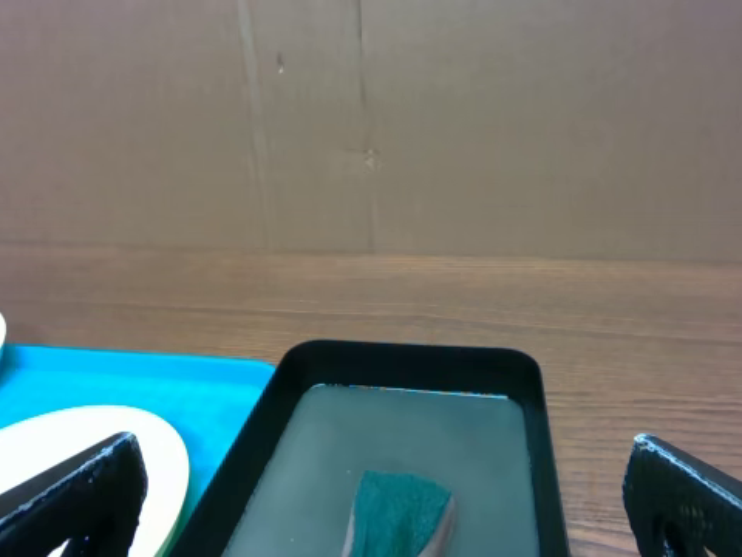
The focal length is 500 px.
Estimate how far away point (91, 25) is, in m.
0.606
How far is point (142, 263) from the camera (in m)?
0.668
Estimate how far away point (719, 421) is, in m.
0.347
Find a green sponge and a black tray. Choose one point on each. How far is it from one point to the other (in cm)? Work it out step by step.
Green sponge: pixel (402, 519), depth ≈ 25.9 cm
Black tray: pixel (322, 362), depth ≈ 39.3 cm
Offset across the image ≈ 8.2 cm
Depth offset = 39.3 - 25.9 = 13.4 cm
Straight-line distance = √(offset across the image² + depth offset²) = √(8.2² + 13.4²) = 15.7 cm
